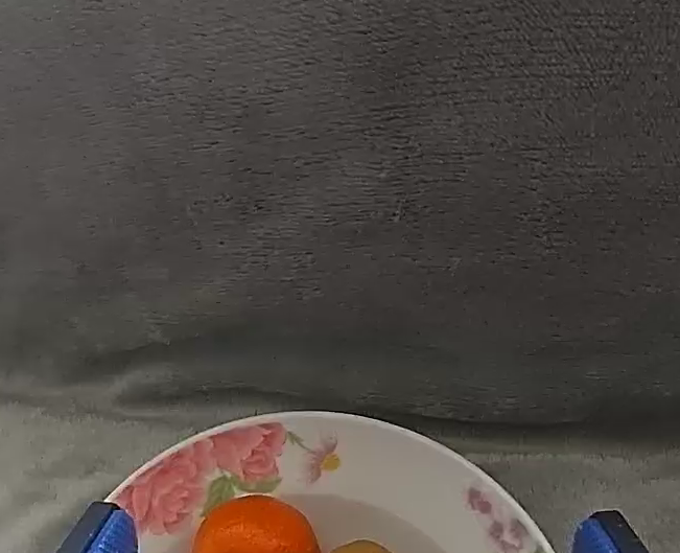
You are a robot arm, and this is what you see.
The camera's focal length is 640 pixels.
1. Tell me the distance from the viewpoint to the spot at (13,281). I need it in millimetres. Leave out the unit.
246
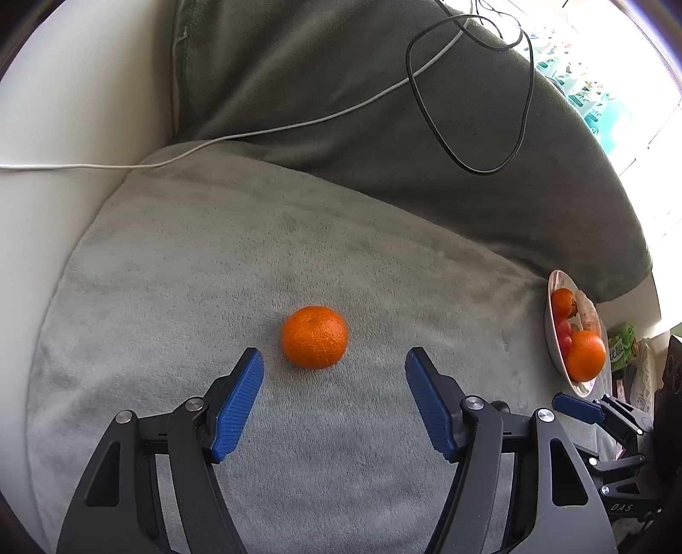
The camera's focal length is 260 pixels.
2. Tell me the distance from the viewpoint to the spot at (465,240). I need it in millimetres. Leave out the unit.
256
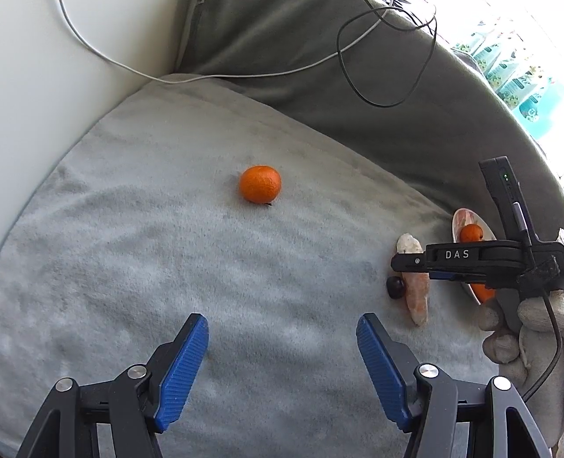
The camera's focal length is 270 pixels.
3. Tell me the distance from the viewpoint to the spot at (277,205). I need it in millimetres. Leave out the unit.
260
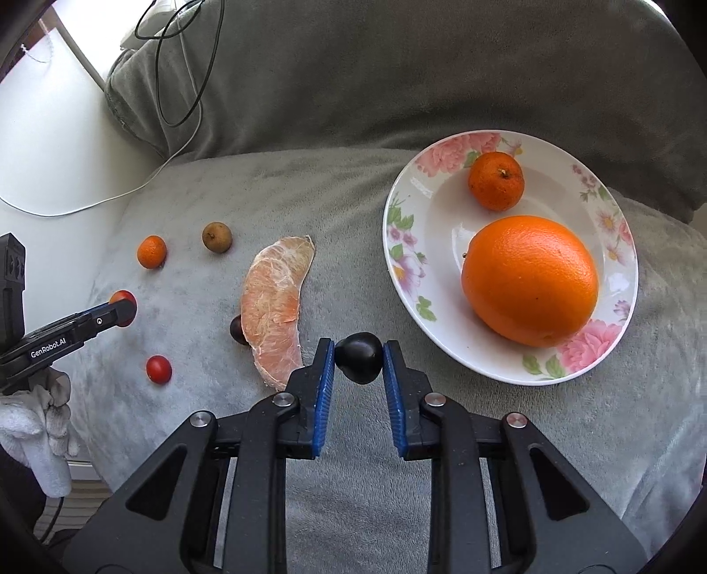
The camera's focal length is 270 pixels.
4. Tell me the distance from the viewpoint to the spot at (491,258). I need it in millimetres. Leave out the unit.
113
